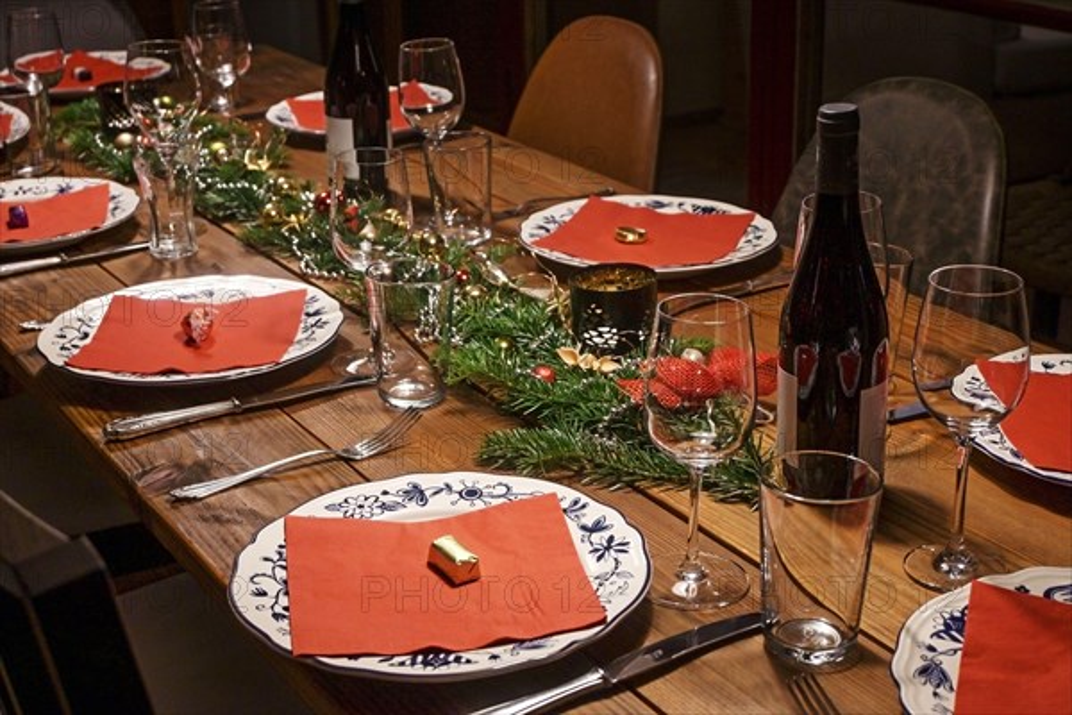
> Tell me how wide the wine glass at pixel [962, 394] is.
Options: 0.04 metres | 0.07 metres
0.07 metres
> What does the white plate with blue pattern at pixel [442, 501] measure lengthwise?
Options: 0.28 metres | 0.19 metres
0.28 metres
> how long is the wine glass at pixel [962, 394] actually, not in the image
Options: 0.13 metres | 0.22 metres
0.22 metres
